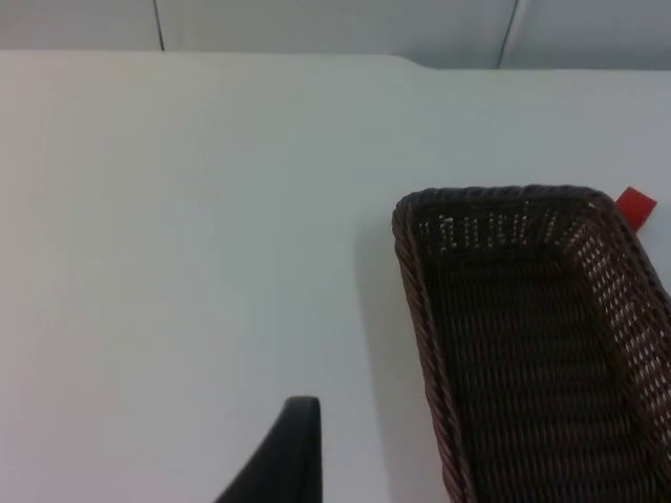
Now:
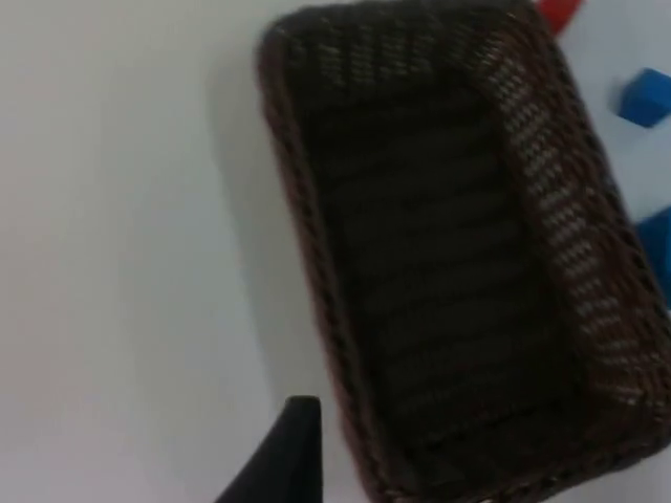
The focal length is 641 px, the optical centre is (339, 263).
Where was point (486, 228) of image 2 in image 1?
[576, 366]
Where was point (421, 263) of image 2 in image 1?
[518, 386]
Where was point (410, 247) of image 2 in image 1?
[509, 373]
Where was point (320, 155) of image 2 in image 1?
[436, 297]
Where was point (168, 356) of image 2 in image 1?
hidden
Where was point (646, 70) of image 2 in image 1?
out of view
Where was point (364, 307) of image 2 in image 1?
[467, 414]
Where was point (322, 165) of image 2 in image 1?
[438, 304]
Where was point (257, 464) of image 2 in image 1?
on the gripper
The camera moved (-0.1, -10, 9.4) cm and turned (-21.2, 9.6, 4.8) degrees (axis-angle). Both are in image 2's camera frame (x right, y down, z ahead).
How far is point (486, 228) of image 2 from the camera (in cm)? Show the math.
In image 1: (576, 366)
Lens distortion: small
With the camera's turn undone = (576, 366) rotated by (21.2, -9.6, -4.8) degrees = (459, 111)
Shift in y = 111 - 228 = -117 px
Pixels from centre = 111 - 263 = -152 px
Depth = (focal length · move down - pixels from centre · move ahead) / shift = (641 · (-10) - (-152) · 9.4) / (-117) = (-6410 - (-1428.8)) / (-117) = -4981.2 / (-117) = 42.6 cm
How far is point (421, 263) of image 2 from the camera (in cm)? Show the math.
In image 1: (518, 386)
Lens distortion: small
With the camera's turn undone = (518, 386) rotated by (21.2, -9.6, -4.8) degrees = (405, 135)
Shift in y = 135 - 263 = -128 px
Pixels from centre = 135 - 263 = -128 px
Depth = (focal length · move down - pixels from centre · move ahead) / shift = (641 · (-10) - (-128) · 9.4) / (-128) = (-6410 - (-1203.2)) / (-128) = -5206.8 / (-128) = 40.7 cm
